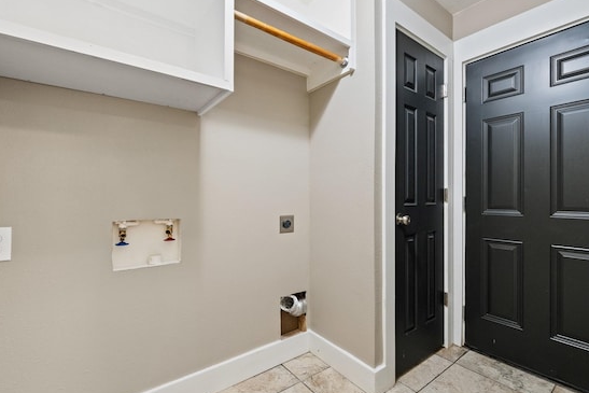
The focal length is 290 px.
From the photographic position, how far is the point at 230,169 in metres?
1.65

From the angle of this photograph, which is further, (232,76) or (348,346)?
(348,346)

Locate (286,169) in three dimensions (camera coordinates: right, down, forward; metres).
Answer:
(-0.04, -0.17, 1.86)

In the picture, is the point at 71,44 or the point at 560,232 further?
the point at 560,232

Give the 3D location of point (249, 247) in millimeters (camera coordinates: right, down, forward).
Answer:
(-263, 300, 1719)

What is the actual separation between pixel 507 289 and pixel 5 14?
2735mm

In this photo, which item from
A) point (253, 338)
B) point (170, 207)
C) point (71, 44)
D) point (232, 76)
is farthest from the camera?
point (253, 338)

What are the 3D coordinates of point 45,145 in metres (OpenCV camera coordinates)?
(-0.99, -0.20, 1.20)

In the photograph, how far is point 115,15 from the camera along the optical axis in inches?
48.8

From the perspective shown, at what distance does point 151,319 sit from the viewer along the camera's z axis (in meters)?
1.42

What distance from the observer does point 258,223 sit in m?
1.75

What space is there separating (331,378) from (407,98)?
1.70 m

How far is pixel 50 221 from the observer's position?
1.20 m

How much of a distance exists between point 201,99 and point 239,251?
0.84 m

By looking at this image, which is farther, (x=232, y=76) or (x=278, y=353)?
(x=278, y=353)

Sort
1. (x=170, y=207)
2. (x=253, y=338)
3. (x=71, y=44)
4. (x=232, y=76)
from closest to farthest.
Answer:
(x=71, y=44), (x=232, y=76), (x=170, y=207), (x=253, y=338)

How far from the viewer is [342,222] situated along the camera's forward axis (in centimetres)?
171

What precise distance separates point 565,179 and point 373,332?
52.7 inches

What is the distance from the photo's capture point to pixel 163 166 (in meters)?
1.44

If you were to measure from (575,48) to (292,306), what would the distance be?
217 cm

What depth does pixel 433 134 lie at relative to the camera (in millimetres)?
1839

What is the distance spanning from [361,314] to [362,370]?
11.7 inches

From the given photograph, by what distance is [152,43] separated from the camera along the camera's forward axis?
130 centimetres
